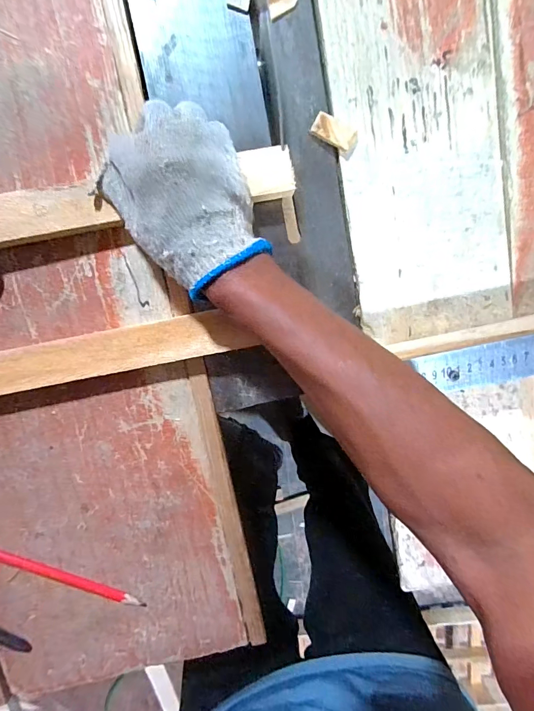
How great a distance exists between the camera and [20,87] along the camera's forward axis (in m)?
0.310

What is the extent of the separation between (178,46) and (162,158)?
5.53 inches

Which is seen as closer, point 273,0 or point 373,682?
point 273,0

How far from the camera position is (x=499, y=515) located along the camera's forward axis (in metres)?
0.201

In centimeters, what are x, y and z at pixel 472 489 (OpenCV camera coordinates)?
(11.3, 7.4, 20.9)

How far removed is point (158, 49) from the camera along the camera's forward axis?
1.025 ft

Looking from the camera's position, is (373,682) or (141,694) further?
(141,694)

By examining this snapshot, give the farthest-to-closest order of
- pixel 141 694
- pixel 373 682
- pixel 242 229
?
pixel 141 694 > pixel 373 682 > pixel 242 229

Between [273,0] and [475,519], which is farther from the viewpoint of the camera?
[273,0]

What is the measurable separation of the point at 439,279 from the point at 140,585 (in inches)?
16.15

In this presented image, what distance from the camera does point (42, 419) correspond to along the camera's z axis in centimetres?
34.3

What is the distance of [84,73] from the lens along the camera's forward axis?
30.9 centimetres

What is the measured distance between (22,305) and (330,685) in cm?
48.9

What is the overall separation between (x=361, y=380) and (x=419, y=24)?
0.319 metres

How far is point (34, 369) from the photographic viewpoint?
32.1 centimetres

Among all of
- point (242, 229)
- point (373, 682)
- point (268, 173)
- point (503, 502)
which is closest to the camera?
point (503, 502)

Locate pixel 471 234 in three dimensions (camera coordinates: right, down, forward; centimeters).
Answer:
(19.0, -11.2, 35.1)

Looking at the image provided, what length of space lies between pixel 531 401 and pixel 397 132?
0.967 feet

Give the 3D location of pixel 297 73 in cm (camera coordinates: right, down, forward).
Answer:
(2.6, -24.4, 32.6)

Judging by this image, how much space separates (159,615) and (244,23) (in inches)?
21.43

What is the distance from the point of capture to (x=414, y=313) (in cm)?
35.6

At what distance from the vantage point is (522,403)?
38.1cm

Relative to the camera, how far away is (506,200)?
34.7 cm
